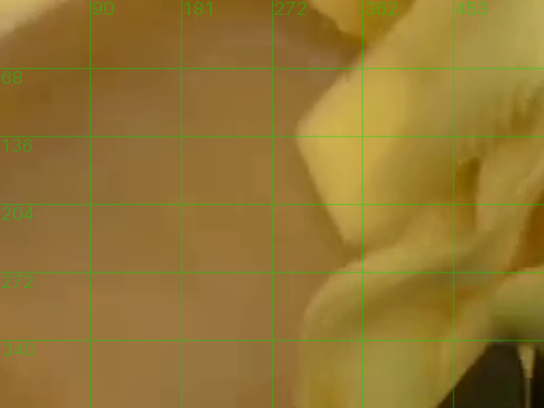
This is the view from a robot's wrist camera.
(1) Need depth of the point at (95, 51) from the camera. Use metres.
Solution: 0.196 m
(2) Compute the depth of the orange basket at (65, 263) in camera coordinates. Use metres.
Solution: 0.204 m
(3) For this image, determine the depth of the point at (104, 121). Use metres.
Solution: 0.200 m
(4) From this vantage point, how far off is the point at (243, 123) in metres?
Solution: 0.197 m
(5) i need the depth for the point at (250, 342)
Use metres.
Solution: 0.201 m
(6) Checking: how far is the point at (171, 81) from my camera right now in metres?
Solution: 0.198 m
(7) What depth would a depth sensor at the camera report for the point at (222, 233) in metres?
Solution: 0.200 m
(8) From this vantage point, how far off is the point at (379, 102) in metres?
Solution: 0.139 m
